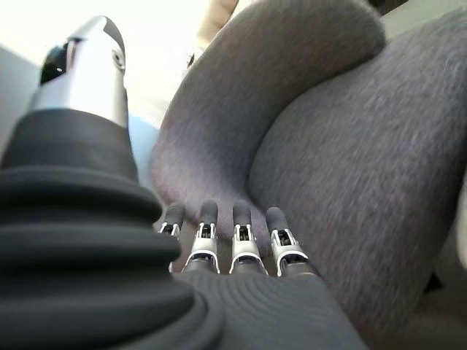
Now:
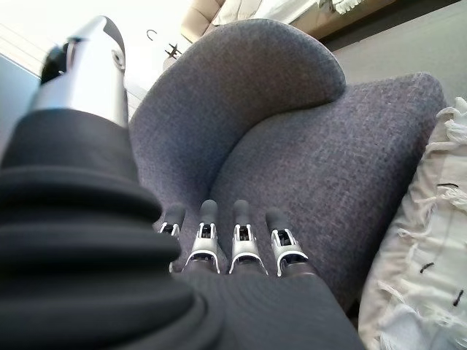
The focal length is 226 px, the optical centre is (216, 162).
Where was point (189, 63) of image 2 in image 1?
[217, 50]
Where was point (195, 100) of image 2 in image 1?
[225, 87]
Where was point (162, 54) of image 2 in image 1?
[181, 64]
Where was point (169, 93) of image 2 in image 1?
[199, 84]
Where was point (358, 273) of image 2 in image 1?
[443, 215]
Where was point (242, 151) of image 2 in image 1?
[279, 130]
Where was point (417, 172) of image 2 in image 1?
out of view
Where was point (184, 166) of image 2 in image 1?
[221, 153]
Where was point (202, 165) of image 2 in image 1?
[238, 151]
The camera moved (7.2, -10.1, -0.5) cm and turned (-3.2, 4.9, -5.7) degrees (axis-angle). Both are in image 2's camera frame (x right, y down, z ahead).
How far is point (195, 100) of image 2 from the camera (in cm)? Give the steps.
Match in image 1: (225, 87)
Lens distortion: small
Corrected for the turn = (225, 87) rotated by (3.2, -4.9, 5.7) degrees = (214, 73)
Disparity in y = 73 − 100 = -27 px
Pixels from centre = 73 − 162 = -89 px
Depth = (focal length × move down − pixels from centre × move ahead) ÷ disparity = (226 × (-10.1) − (-89) × (-0.5)) ÷ (-27) = (-2282.6 − 44.5) ÷ (-27) = -2327.1 ÷ (-27) = 86.2 cm
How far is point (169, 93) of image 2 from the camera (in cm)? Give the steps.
Match in image 1: (199, 84)
Lens distortion: small
Corrected for the turn = (199, 84) rotated by (3.2, -4.9, 5.7) degrees = (188, 66)
Disparity in y = 66 − 93 = -27 px
Pixels from centre = 66 − 162 = -96 px
Depth = (focal length × move down − pixels from centre × move ahead) ÷ disparity = (226 × (-10.1) − (-96) × (-0.5)) ÷ (-27) = (-2282.6 − 48) ÷ (-27) = -2330.6 ÷ (-27) = 86.3 cm
